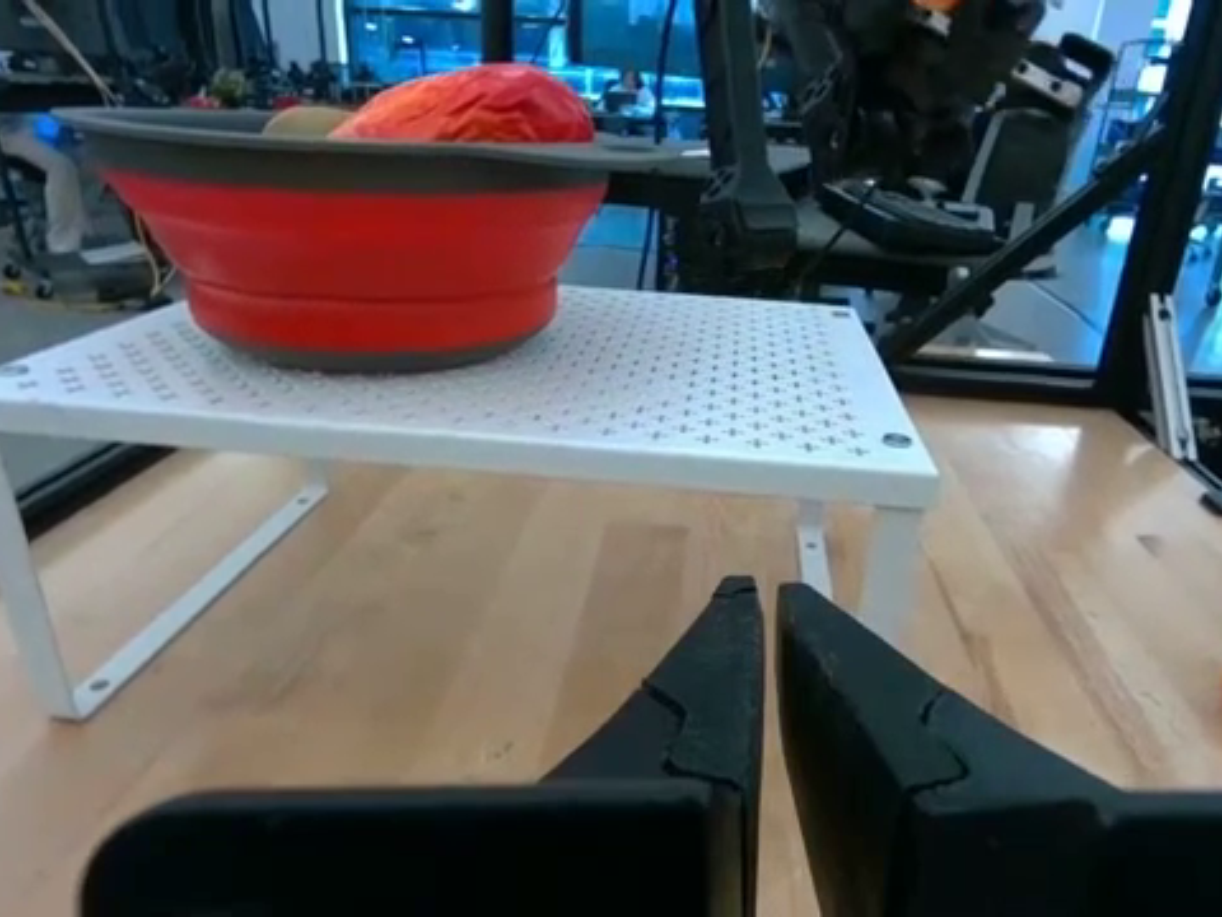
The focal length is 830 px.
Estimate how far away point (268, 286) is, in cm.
27.2
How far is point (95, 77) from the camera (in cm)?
326.4
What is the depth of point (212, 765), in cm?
30.8
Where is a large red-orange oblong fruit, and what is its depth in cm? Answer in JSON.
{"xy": [495, 103], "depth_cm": 28.4}
